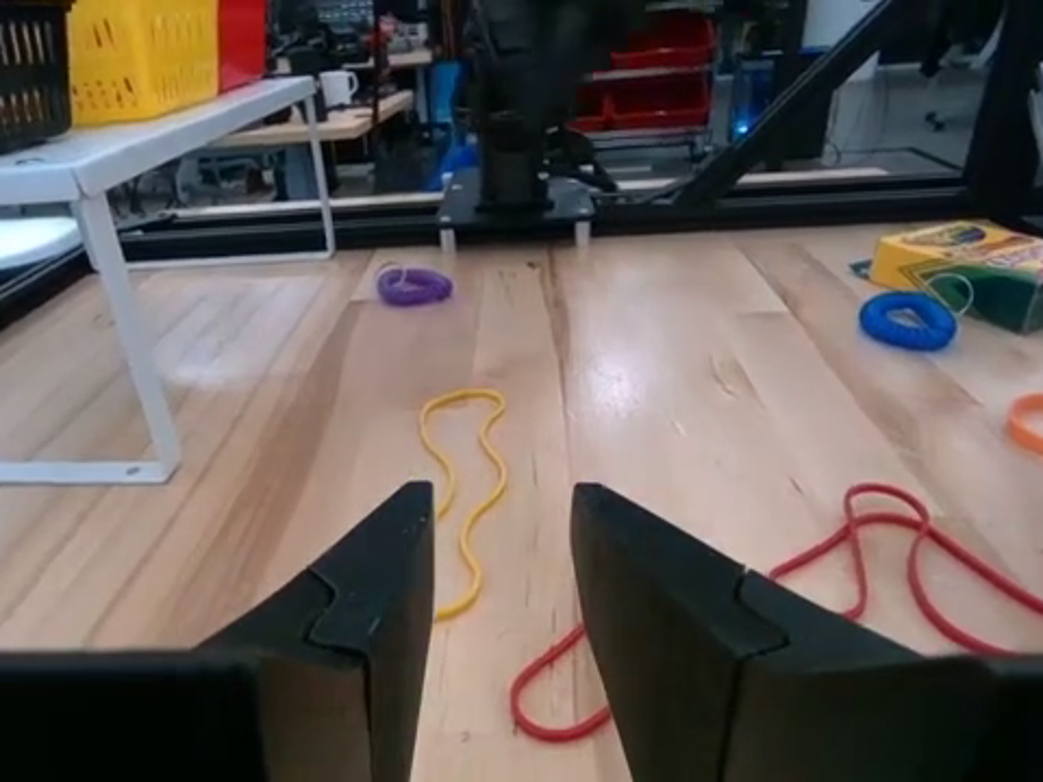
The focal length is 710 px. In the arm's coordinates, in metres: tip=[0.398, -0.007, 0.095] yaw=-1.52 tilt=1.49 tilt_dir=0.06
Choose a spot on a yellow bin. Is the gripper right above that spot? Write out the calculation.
Yellow bin: at (144, 42)
Going straight down, the gripper lands: below the picture
Error right in the picture ~ -0.145 m
Error up in the picture ~ 0.282 m
Picture right, in the arm's axes = (cos(yaw), sin(yaw)) = (cos(-1.52), sin(-1.52)) = (0.051, -0.999)
Picture up, in the arm's axes = (-sin(yaw), cos(yaw)) = (0.999, 0.051)
Move = error right * picture right + error up * picture up = -0.145 * (0.051, -0.999) + 0.282 * (0.999, 0.051) = (0.274, 0.159) m
Goal = tip + move = (0.398, -0.007) + (0.274, 0.159) = (0.672, 0.152) m
Distance to move = sqrt(0.274**2 + 0.159**2) = 0.317 m
Lined up (within 0.02 m)? 0.317 >= 0.02, so no
